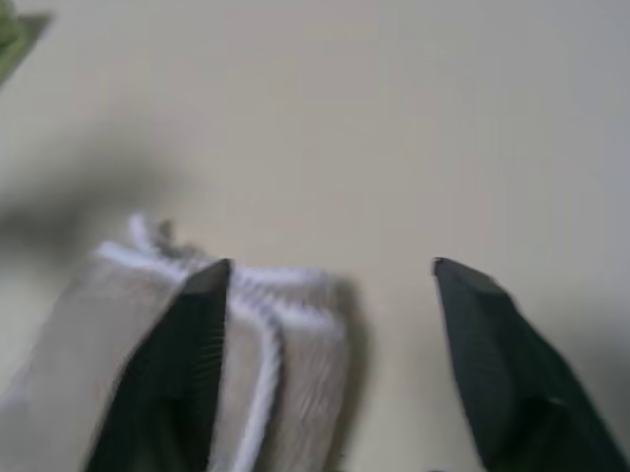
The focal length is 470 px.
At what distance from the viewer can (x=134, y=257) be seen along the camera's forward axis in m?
0.27

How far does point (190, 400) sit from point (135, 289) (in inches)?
7.45

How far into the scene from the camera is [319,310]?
217mm

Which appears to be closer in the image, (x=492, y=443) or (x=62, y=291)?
(x=492, y=443)

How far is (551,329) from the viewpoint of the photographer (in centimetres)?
19.1

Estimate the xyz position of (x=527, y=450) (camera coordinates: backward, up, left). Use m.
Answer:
(-0.090, -0.042, -0.041)

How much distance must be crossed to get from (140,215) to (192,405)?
0.719 feet

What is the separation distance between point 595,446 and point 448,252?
0.482 ft

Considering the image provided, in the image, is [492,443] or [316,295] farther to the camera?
[316,295]

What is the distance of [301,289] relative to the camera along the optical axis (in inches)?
8.75

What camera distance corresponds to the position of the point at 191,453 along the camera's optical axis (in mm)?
93

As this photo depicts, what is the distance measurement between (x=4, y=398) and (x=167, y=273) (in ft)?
0.42

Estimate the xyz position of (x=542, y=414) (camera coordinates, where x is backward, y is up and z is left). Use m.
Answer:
(-0.086, -0.033, -0.042)

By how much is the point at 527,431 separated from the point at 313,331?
129 mm

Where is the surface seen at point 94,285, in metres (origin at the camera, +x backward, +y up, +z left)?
(-0.273, -0.030, 0.132)

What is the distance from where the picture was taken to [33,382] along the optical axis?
26.1 cm

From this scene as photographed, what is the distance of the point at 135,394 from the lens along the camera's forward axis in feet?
0.27

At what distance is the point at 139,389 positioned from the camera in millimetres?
84

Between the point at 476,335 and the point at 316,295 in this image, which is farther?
the point at 316,295

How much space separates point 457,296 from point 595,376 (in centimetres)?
10.0

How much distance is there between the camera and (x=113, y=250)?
10.82 inches
